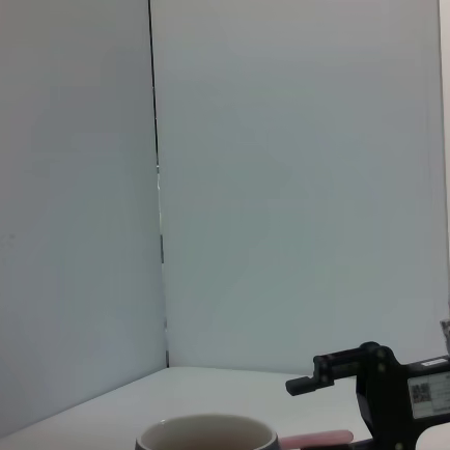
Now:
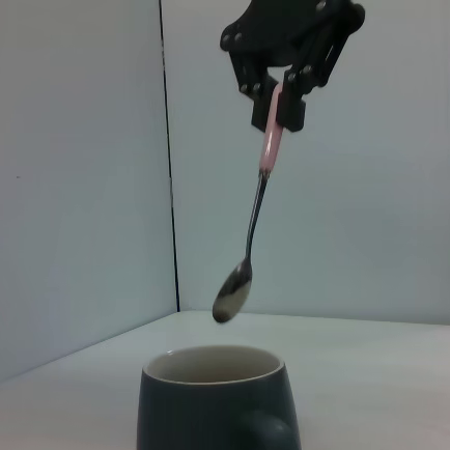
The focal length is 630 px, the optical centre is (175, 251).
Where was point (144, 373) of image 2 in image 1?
[138, 445]
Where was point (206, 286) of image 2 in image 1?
[196, 342]
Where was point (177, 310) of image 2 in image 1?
[167, 366]
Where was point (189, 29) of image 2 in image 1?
[181, 93]
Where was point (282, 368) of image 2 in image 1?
[274, 441]
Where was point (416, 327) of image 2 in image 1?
hidden
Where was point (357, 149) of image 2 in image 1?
[343, 211]
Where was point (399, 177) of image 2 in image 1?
[384, 239]
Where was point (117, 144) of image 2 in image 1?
[110, 203]
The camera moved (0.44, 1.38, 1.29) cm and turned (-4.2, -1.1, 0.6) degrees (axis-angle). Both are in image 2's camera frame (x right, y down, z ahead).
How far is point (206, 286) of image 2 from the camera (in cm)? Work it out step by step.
Same point in image 1: (196, 342)
Lens distortion: small
With the camera's turn undone = (196, 342) rotated by (4.2, 1.1, -0.6) degrees = (209, 295)
Disparity in y = 295 - 286 = 9 px, too small to triangulate
Estimated depth ≈ 94.1 cm
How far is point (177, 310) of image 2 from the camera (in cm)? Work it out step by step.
Same point in image 1: (167, 366)
Lens distortion: small
With the camera's turn undone = (167, 366) rotated by (4.2, 1.1, -0.6) degrees = (180, 319)
Disparity in y = 319 - 310 = 9 px, too small to triangulate
Estimated depth ≈ 96.4 cm
